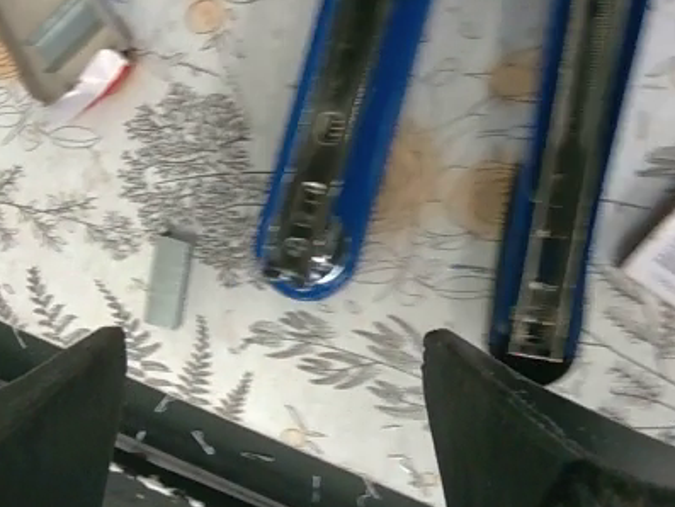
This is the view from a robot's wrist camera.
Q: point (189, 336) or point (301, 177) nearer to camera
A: point (301, 177)
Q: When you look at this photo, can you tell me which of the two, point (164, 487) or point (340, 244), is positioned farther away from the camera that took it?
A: point (164, 487)
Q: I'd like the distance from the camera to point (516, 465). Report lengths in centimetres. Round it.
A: 10
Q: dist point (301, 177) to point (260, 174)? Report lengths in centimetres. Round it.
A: 4
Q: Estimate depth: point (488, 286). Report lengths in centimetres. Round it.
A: 23
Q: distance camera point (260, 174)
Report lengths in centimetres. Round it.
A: 23
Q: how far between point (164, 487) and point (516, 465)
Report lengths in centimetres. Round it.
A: 21
